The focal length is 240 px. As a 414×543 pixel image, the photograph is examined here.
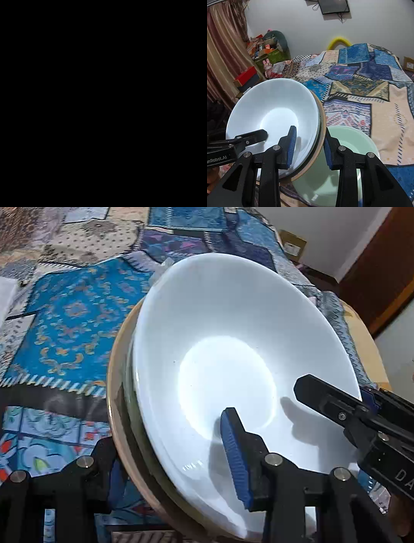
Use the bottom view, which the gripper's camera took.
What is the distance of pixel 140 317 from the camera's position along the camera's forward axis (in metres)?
0.08

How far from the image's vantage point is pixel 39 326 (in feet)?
0.81

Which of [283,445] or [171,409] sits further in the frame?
[283,445]

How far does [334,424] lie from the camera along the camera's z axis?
0.471 feet

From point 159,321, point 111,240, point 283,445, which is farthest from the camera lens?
point 111,240

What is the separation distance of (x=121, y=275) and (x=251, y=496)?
395 millimetres

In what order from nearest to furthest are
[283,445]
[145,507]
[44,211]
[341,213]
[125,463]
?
1. [125,463]
2. [283,445]
3. [145,507]
4. [44,211]
5. [341,213]

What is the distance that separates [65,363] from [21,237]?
0.73 meters

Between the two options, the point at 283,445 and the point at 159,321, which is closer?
the point at 159,321

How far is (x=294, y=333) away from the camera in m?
0.15

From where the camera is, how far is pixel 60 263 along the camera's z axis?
420 mm

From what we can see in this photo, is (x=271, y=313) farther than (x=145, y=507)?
No

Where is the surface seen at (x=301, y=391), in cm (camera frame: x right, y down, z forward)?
(6.2, 1.1, 14.5)

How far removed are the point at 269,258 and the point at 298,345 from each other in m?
0.56

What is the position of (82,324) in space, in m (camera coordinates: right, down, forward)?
(-0.167, -0.067, 0.280)

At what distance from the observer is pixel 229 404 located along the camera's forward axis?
139 mm

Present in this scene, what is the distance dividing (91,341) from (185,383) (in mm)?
204

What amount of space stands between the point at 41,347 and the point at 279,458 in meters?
0.28

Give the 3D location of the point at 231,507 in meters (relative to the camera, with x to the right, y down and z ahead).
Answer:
(0.013, 0.059, 0.093)

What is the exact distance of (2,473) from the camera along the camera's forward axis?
0.16m

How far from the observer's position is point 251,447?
9.0 centimetres

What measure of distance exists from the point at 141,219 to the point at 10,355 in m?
0.59

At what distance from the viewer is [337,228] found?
1.61m
